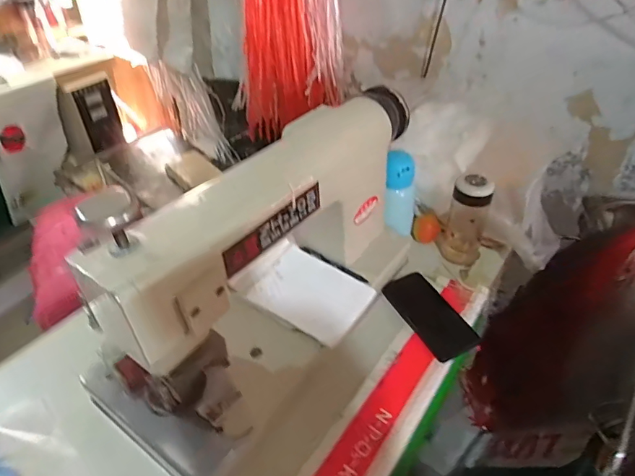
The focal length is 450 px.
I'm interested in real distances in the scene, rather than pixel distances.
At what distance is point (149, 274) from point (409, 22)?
87.9 centimetres

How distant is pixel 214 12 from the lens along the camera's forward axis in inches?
51.77

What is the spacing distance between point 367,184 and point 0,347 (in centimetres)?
138.6

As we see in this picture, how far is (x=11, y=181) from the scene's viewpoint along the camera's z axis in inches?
59.90

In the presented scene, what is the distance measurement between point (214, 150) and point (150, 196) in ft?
1.24

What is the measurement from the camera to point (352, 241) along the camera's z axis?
701mm

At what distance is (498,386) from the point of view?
49.10 inches

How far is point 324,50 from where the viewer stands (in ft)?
3.53

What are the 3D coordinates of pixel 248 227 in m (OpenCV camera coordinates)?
(-0.075, -0.013, 0.507)

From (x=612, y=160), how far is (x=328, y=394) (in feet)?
2.46

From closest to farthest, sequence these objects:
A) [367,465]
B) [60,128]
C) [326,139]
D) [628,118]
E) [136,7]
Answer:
[367,465] < [326,139] < [628,118] < [136,7] < [60,128]

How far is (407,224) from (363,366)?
0.902ft

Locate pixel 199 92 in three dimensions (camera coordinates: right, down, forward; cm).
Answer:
(-39.8, -49.9, 151.8)

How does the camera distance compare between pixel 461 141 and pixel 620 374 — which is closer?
pixel 461 141

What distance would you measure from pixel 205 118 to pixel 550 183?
1.15m

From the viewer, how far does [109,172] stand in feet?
5.03

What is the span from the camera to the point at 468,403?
129.7cm

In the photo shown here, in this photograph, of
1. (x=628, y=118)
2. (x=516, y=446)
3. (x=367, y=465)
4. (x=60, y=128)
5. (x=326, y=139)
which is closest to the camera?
(x=367, y=465)

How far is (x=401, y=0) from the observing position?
39.04 inches

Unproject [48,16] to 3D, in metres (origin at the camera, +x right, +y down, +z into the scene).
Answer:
(-0.899, -0.745, 1.519)

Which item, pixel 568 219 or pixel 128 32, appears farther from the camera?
pixel 128 32

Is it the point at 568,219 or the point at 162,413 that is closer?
the point at 162,413

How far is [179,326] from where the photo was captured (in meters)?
0.48
